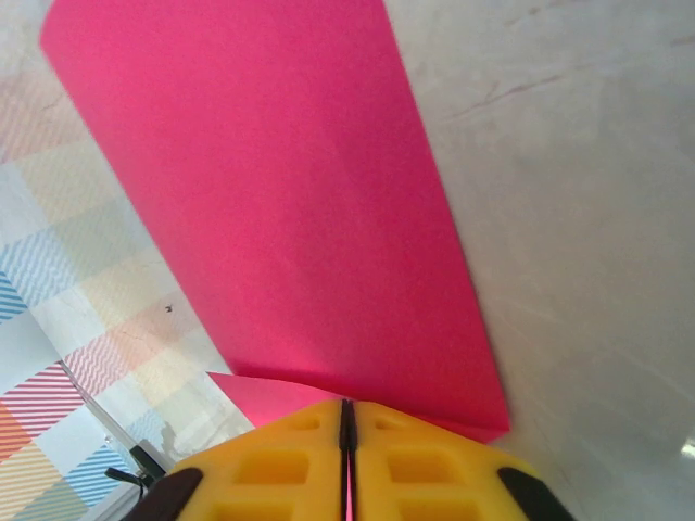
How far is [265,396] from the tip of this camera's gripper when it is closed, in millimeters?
43

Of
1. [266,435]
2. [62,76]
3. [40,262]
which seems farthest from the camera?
[40,262]

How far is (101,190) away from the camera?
14.1cm

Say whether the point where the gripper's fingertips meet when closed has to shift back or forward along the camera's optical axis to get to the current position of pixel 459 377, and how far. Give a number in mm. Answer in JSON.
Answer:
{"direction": "back", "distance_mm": 20}

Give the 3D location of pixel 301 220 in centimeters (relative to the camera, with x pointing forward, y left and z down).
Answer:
(8.0, 0.8, -0.8)

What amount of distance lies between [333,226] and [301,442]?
0.04m

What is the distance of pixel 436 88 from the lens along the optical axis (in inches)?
2.01

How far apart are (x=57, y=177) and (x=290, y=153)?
0.456ft

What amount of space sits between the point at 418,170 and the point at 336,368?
2.19 inches

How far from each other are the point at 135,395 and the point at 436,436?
0.30 m

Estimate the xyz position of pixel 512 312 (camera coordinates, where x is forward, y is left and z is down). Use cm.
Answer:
(6.0, -2.4, 0.7)

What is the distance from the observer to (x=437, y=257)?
63 mm

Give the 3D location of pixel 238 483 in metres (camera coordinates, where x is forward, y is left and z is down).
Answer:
(0.062, 0.015, 0.033)

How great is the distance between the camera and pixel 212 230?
0.10 metres

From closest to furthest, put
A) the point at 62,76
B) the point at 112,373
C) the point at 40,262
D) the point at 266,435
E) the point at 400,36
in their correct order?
1. the point at 400,36
2. the point at 266,435
3. the point at 62,76
4. the point at 40,262
5. the point at 112,373

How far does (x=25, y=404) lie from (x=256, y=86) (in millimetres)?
671

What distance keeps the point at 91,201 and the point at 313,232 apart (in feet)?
0.37

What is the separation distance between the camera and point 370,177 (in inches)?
2.51

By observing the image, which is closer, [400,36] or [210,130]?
[400,36]

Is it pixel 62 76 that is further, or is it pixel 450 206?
pixel 62 76

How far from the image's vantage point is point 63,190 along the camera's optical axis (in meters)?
0.17

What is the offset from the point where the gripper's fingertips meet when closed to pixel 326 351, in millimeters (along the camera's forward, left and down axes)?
(5, 5, -15)

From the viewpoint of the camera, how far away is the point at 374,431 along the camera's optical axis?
7.5cm

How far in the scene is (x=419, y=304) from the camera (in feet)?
0.23

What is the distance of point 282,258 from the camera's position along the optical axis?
90 mm

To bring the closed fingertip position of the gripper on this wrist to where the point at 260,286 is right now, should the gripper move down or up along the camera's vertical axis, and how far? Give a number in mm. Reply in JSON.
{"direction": "up", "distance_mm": 29}
